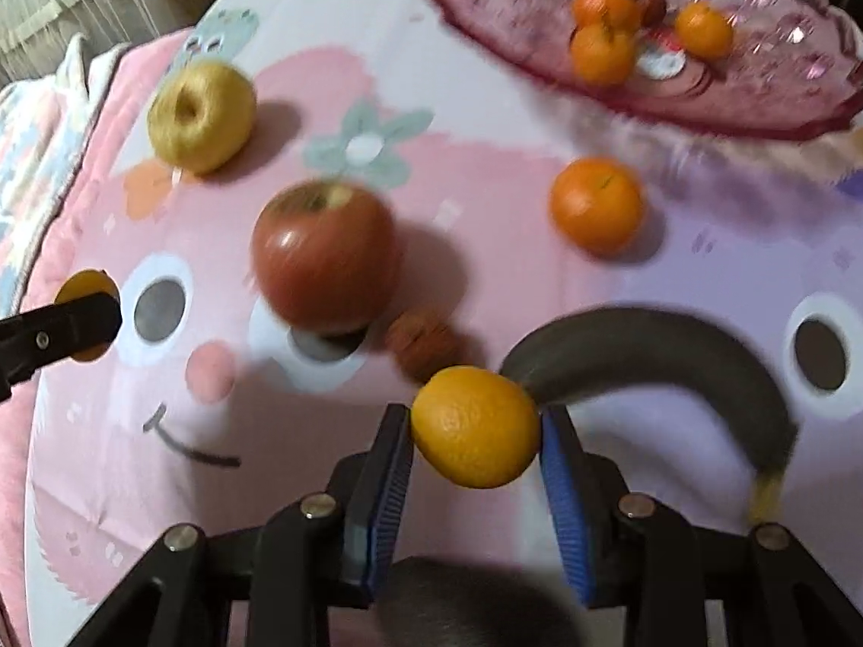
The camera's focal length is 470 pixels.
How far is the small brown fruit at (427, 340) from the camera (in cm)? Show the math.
Actual span ≈ 2.7 cm
Edge pixels: (393, 359), (454, 326)
Apparent span = √((454 - 393)² + (359 - 326)²) = 69 px
Distance = focal length · actual span / apparent span = 470 · 2.7 / 69 = 18.4 cm
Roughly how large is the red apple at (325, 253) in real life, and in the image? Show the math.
Actual span ≈ 6.3 cm
Edge pixels: (311, 333), (338, 180)
Apparent span = √((338 - 311)² + (333 - 180)²) = 155 px
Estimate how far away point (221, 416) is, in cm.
19.5
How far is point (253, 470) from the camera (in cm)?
18.5
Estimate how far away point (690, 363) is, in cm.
16.7
